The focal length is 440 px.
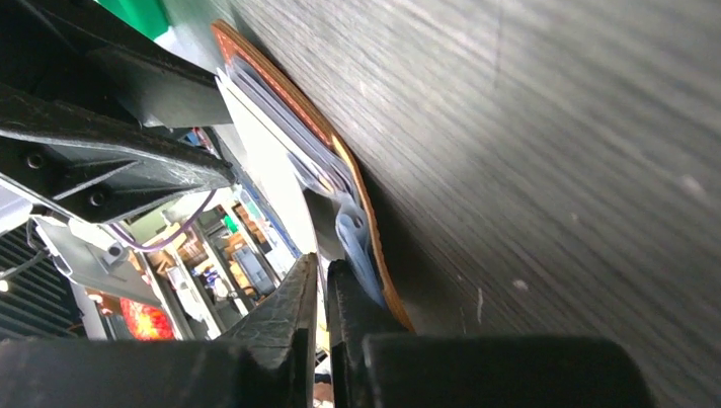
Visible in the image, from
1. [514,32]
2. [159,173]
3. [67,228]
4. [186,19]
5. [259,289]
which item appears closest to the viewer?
[514,32]

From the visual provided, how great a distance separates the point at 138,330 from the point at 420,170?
448.4 centimetres

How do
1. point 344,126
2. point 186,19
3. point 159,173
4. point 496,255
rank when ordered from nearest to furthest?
1. point 496,255
2. point 344,126
3. point 159,173
4. point 186,19

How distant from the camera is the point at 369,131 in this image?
9.6 centimetres

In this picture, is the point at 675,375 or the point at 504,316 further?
the point at 504,316

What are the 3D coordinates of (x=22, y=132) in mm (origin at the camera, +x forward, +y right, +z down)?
(142, -116, -25)

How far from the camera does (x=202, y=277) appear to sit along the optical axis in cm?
418.8

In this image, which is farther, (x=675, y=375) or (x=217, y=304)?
(x=217, y=304)

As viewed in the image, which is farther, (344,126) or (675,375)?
(344,126)

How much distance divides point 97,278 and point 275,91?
0.998 metres

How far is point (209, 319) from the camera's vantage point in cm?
393.1

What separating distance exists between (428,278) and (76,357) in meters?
0.098

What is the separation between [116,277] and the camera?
1031mm

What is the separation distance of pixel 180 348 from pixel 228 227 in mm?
4642

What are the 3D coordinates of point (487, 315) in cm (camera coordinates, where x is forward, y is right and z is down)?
(9.9, 2.8, 2.5)

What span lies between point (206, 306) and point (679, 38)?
4.327 metres

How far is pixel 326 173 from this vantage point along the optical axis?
12.1cm

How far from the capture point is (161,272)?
4.295 m

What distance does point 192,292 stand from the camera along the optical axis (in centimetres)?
406.5

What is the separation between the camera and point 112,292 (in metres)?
0.950

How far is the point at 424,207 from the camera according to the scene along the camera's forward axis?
9.4cm

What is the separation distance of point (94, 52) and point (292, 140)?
10.7 centimetres

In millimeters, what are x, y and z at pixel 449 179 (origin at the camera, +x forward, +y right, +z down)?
(77, 15, -4)
